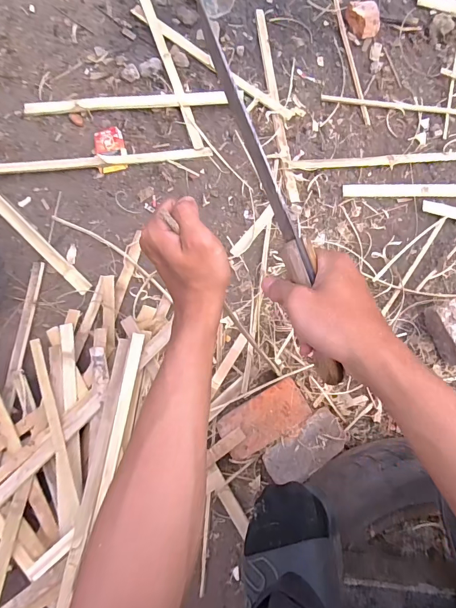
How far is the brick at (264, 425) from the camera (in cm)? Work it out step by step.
Opposite edges: (220, 438), (300, 390)
True span ≈ 18.1 cm
Span in the image = sqrt((300 - 220)^2 + (438 - 390)^2) = 93 px
Focal length ≈ 370 px
Depth = focal length * true span / span in the image = 370 * 18.1 / 93 = 72.0 cm
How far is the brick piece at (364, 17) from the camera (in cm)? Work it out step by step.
Opposite edges: (362, 1), (362, 40)
True span ≈ 9.8 cm
Span in the image = 40 - 1 = 39 px
Depth = focal length * true span / span in the image = 370 * 9.8 / 39 = 93.0 cm
